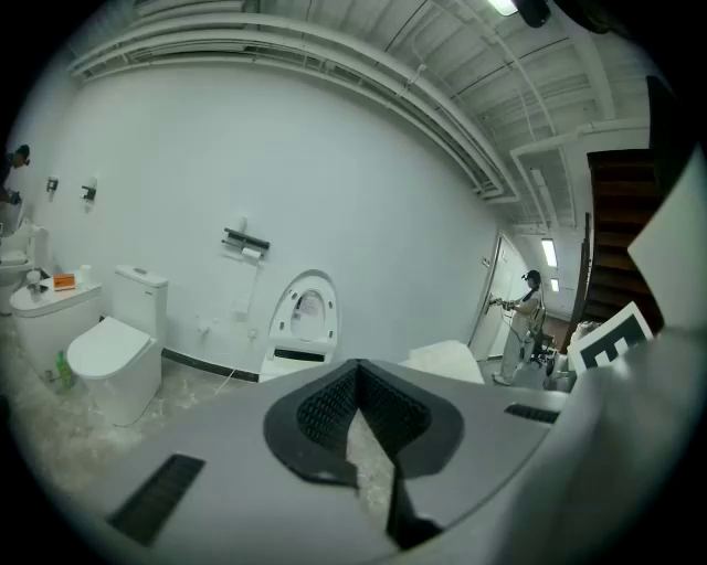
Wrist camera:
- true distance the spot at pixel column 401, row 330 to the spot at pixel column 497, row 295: 2.07 m
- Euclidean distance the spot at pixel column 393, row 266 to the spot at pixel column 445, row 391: 1.37 m
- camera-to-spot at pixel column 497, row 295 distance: 2.28 m
